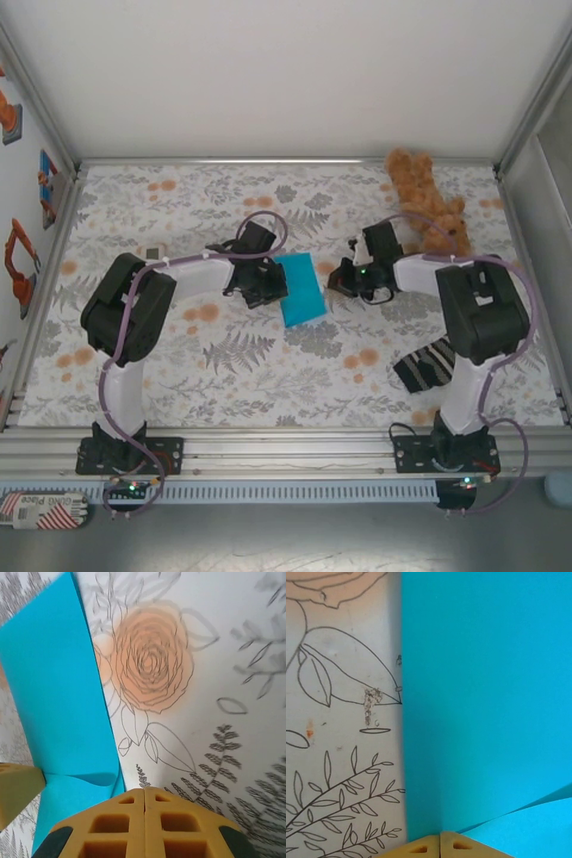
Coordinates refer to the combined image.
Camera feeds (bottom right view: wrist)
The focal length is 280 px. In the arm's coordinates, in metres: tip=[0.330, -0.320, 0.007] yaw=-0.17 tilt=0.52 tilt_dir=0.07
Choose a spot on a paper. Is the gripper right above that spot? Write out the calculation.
Paper: pixel (508, 692)
Spot straight below the gripper: (438, 845)
Error right in the picture ~ 0.025 m
Error up in the picture ~ 0.049 m
Picture right, in the arm's axes = (cos(yaw), sin(yaw)) = (cos(-0.17), sin(-0.17)) = (0.986, -0.169)
Picture up, in the arm's axes = (-sin(yaw), cos(yaw)) = (0.169, 0.986)
Move = error right * picture right + error up * picture up = 0.025 * (0.986, -0.169) + 0.049 * (0.169, 0.986) = (0.033, 0.044) m
Goal = tip + move = (0.330, -0.320) + (0.033, 0.044) = (0.363, -0.276) m
Distance to move = sqrt(0.033**2 + 0.044**2) = 0.055 m
Lined up (within 0.02 m)? 0.055 >= 0.02, so no
